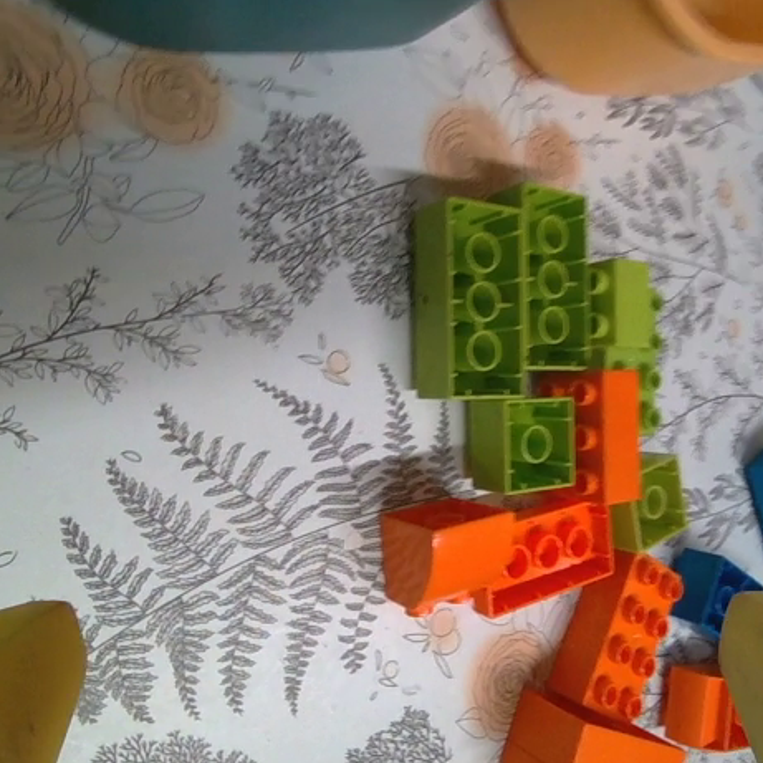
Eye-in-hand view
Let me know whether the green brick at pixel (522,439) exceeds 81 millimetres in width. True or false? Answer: false
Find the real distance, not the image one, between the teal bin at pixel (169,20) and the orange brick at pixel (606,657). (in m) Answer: About 0.250 metres apart.
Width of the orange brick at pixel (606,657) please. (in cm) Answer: It measures about 3.7 centimetres.
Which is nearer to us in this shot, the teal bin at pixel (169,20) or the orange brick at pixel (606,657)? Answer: The closer one is the teal bin.
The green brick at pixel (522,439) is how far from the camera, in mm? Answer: 219 millimetres.
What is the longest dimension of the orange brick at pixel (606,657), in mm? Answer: It's about 61 millimetres long.
